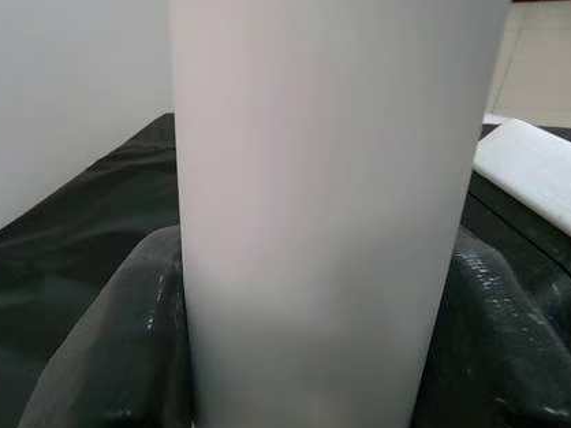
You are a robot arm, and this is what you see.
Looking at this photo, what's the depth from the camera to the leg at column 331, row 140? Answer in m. ~0.055 m
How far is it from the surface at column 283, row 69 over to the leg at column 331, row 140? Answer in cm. ~0.8 cm
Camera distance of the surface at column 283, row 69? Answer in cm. ~5.4 cm
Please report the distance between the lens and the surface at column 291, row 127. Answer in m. ~0.055 m
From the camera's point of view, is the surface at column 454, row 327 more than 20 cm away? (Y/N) N
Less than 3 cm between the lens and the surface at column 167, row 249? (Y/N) N
